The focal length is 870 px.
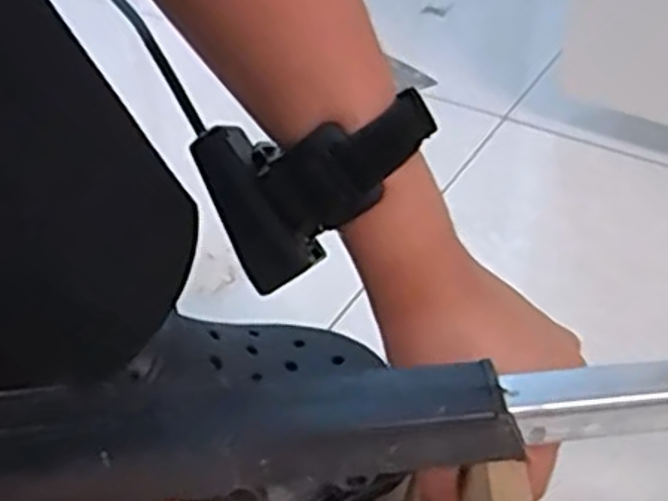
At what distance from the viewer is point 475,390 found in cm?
22.6

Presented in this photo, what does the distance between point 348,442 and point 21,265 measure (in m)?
0.208

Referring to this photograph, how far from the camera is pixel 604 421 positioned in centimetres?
23.6

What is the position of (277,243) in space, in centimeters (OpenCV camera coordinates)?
(-2.2, -0.3, 36.4)

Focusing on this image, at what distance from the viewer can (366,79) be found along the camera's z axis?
0.319 m

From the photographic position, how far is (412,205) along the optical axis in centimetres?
33.7

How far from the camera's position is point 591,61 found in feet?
2.331

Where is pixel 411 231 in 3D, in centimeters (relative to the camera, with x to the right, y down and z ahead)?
(3.1, -0.8, 33.7)

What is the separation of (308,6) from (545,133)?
50.6cm

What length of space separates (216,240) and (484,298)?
4.51 inches

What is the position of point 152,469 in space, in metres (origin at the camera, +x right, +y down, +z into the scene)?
(-0.044, 0.054, 0.223)

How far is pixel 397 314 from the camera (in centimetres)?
34.1

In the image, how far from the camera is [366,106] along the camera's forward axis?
0.321 metres

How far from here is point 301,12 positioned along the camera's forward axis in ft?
0.998

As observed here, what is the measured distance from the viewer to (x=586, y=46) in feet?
2.302
